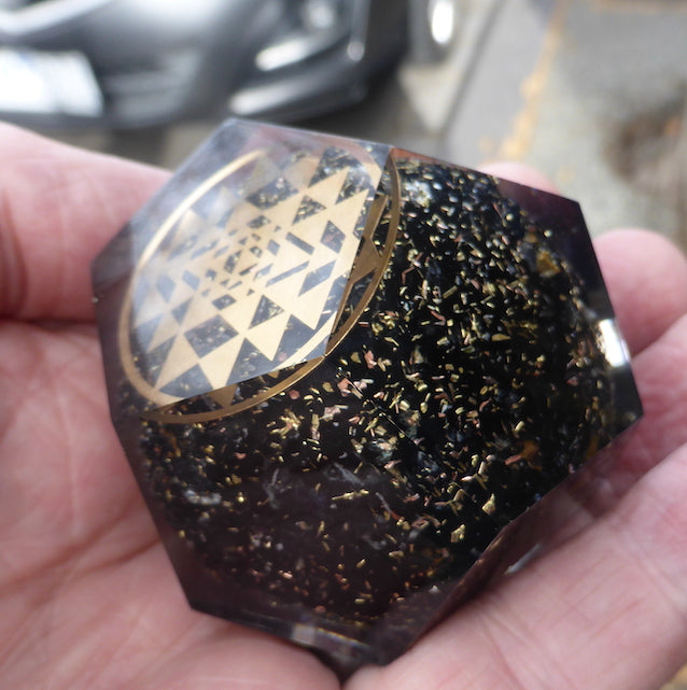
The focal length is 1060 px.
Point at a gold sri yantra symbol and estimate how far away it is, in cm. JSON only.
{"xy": [247, 272], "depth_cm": 11.2}
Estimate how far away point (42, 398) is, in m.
0.14
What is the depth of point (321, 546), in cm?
10.9
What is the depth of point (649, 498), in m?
0.12
